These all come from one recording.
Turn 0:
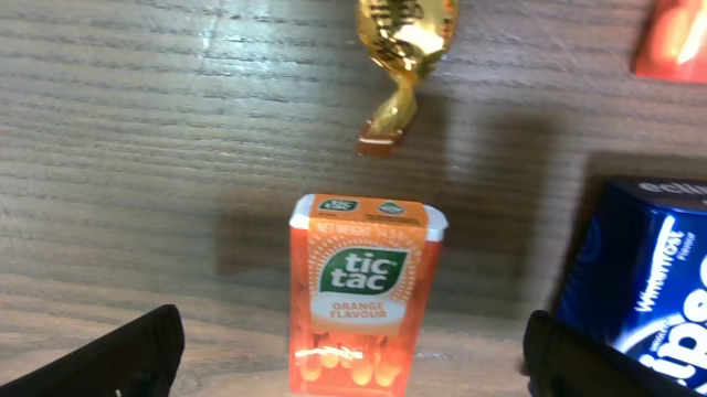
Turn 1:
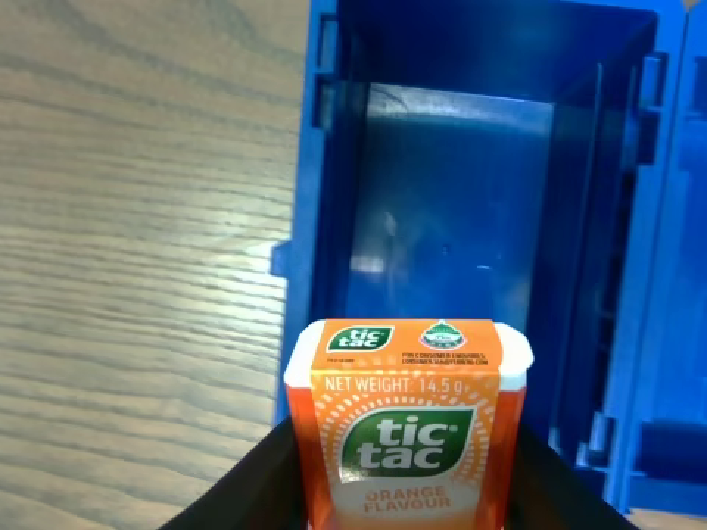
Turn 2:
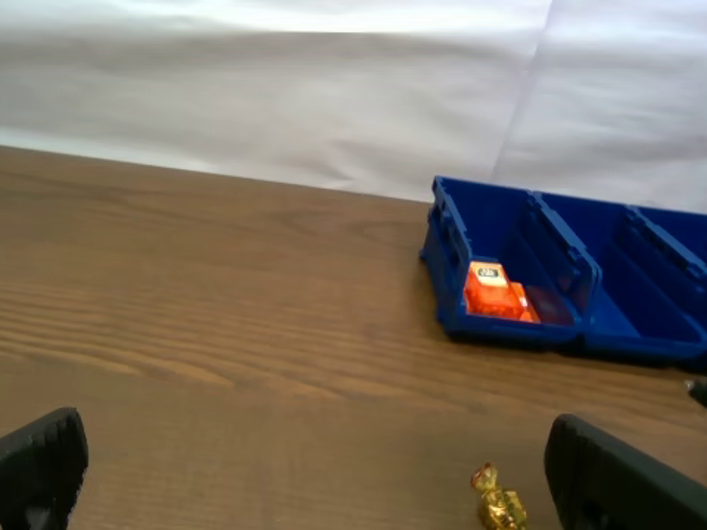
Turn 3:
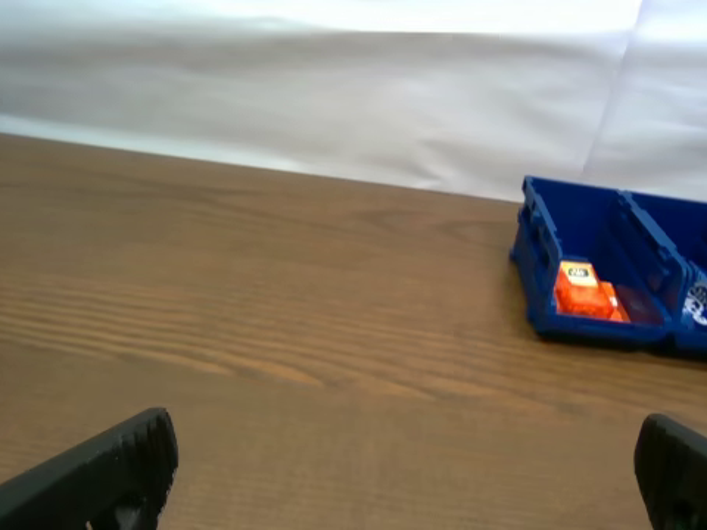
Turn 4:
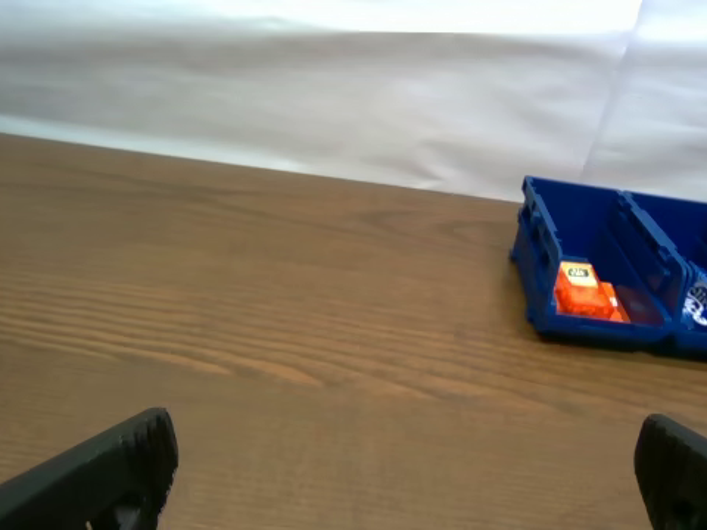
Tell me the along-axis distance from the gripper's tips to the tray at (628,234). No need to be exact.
13 inches.

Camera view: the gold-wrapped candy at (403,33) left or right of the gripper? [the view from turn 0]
Going by the photo, right.

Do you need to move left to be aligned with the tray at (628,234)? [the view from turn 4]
no

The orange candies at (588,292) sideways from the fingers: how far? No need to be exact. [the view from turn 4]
Roughly 6 inches right.

